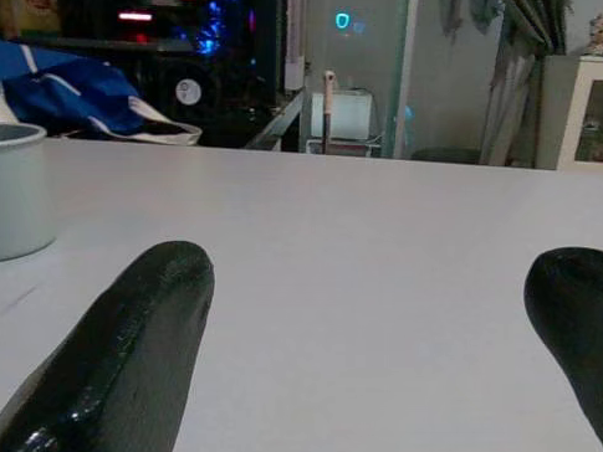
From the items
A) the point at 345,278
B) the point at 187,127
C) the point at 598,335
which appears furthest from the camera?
the point at 187,127

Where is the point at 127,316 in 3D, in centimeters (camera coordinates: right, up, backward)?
(-2.4, -1.2, -7.1)

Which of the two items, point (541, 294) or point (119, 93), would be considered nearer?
point (541, 294)

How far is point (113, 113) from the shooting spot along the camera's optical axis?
0.86m

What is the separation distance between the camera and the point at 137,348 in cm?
6.8

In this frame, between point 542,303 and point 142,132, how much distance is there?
81.3 cm

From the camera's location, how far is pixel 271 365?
237 mm

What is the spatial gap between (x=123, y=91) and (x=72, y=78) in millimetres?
78

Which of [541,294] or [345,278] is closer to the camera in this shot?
[541,294]

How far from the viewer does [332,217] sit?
0.44 metres

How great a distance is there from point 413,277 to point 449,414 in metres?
0.13

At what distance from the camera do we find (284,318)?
0.28m

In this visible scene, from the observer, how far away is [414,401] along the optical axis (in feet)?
0.70

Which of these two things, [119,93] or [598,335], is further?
[119,93]

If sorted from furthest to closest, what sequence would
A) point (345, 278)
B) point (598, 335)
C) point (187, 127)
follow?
1. point (187, 127)
2. point (345, 278)
3. point (598, 335)

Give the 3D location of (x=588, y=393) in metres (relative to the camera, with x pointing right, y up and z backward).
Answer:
(0.050, -0.029, -0.084)

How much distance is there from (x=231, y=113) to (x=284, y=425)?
0.90 meters

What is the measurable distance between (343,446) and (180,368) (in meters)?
0.12

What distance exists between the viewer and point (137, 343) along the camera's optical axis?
68 millimetres

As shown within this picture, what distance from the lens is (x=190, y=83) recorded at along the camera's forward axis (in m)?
0.98

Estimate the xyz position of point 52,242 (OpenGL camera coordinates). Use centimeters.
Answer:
(-17.5, -1.2, -36.7)

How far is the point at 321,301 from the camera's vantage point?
297mm

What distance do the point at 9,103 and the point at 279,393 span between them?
78.1cm
